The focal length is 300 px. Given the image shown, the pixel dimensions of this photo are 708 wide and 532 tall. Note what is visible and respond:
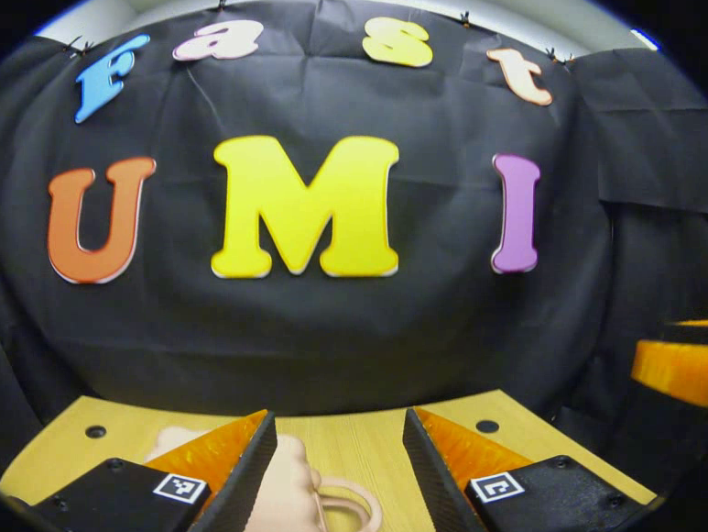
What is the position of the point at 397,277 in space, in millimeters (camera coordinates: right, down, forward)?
(76, 22, 495)

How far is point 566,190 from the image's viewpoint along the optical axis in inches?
23.74

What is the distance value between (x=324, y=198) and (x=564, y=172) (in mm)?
662

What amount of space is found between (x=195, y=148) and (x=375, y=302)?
43.6cm

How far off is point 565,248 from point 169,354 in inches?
35.85

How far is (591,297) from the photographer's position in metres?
0.642

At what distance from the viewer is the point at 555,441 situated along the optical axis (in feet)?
1.173

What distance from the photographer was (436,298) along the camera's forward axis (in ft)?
1.688

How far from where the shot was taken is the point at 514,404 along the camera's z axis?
0.515 meters

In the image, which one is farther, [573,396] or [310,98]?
[573,396]

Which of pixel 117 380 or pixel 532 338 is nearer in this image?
pixel 117 380

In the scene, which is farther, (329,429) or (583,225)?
(583,225)

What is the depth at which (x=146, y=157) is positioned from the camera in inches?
15.02

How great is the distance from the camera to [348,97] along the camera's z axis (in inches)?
18.28

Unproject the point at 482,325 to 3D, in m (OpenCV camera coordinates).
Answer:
(0.266, 0.134, 0.547)

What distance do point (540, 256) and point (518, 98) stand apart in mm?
492

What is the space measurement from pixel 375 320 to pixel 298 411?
239 millimetres

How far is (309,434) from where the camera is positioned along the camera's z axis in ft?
1.373

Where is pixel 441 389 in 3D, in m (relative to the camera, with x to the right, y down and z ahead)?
(0.183, 0.286, 0.532)

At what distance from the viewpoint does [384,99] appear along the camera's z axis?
48.1cm

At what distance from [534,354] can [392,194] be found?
0.557m
